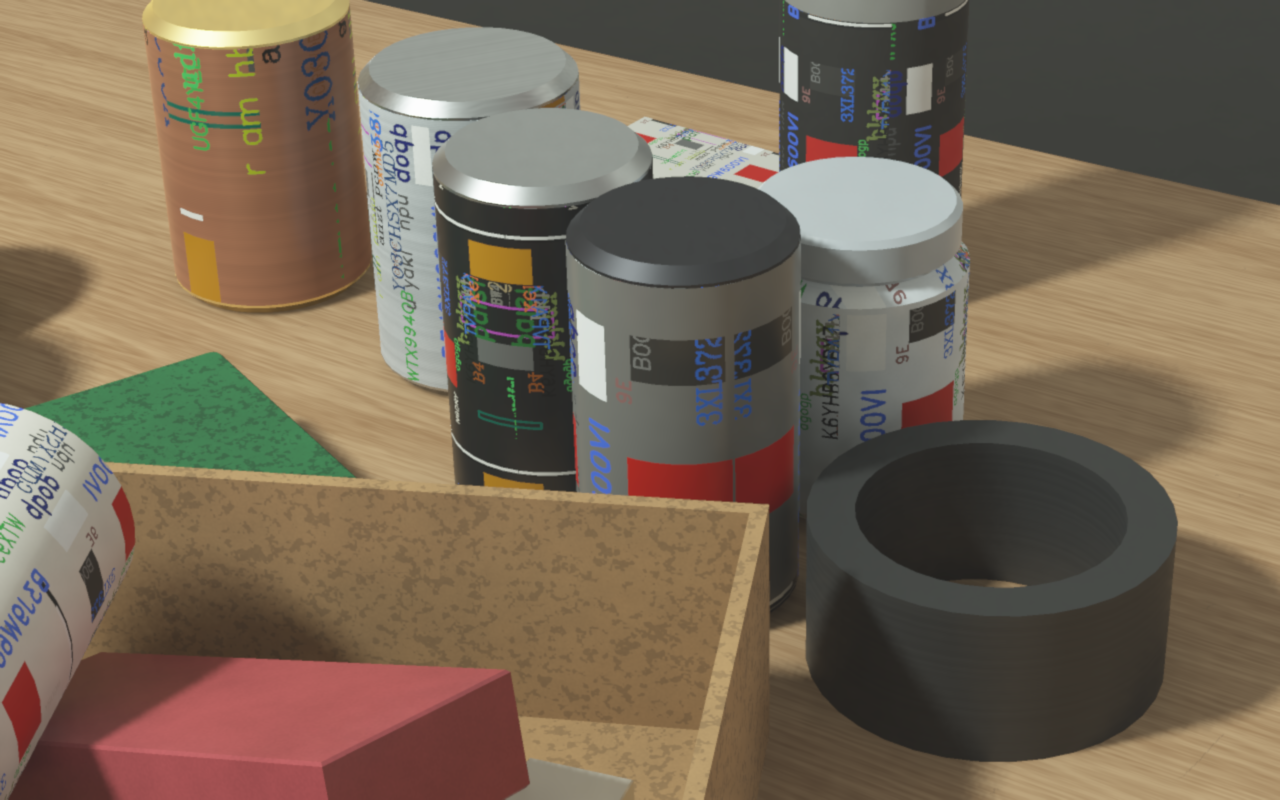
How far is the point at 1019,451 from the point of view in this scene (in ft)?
2.422

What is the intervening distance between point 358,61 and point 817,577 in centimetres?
51.6

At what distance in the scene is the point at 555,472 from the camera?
0.770 meters

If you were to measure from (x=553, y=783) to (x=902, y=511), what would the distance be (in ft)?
0.531

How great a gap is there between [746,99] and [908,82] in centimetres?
23.4

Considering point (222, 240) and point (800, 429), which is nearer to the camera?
point (800, 429)

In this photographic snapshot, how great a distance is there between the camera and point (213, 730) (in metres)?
0.591

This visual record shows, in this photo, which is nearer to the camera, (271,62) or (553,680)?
(553,680)

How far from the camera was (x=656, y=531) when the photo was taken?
0.666m

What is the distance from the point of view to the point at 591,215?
709mm

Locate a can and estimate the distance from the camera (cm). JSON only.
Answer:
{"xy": [259, 149], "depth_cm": 89.2}

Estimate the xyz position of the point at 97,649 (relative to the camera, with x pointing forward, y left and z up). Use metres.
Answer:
(0.717, 0.154, -0.071)

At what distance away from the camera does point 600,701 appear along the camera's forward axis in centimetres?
69.7

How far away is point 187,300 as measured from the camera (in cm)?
93.8

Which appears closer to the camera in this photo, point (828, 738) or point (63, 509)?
point (63, 509)

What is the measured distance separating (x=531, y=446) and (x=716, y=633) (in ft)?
0.369

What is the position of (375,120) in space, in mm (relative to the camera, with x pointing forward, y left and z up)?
(829, 87, 92)

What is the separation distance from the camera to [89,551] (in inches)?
24.70
